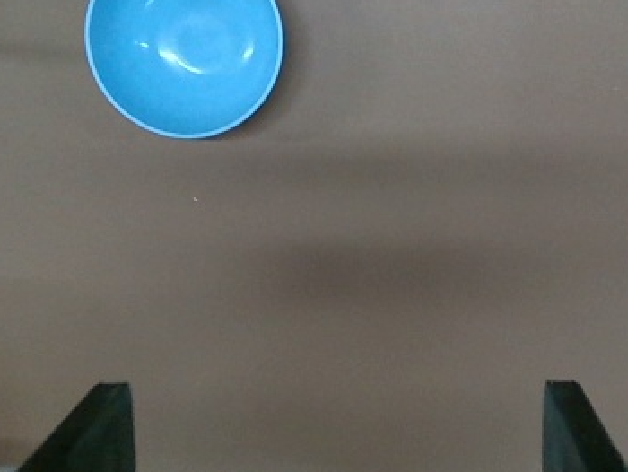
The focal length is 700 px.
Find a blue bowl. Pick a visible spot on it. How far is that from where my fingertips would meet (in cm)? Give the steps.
Where the fingertips would meet: at (340, 396), depth ≈ 16.4 cm
Blue bowl: at (185, 26), depth ≈ 50.5 cm
Ahead = object depth − fingertip depth = 50.5 − 16.4 = 34.1 cm
Right of the fingertips ≈ -13.4 cm
Down from the fingertips ≈ -14.1 cm
Total distance = √(ahead² + right² + down²) = √(34.1² + (-13.4)² + (-14.1)²) = 39.3 cm
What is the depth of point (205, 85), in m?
0.510
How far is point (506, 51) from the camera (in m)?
0.514
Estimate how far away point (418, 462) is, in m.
0.566
